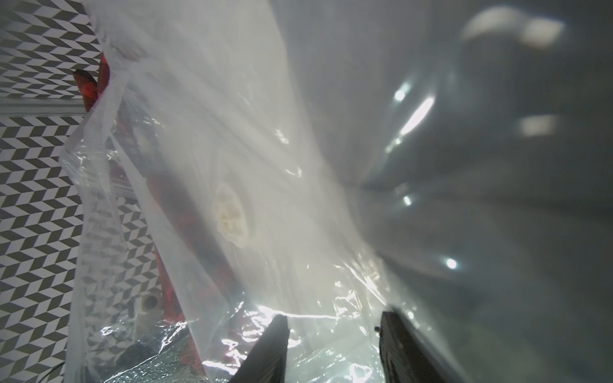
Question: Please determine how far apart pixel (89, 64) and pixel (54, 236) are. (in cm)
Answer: Best guess: 41 cm.

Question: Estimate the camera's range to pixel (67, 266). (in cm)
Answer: 54 cm.

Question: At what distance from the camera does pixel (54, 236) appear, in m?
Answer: Looks like 0.54 m.

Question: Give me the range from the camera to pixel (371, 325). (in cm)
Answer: Estimated at 11 cm.

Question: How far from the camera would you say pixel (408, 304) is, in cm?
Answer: Roughly 10 cm from the viewpoint.

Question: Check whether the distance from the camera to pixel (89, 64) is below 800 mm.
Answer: yes

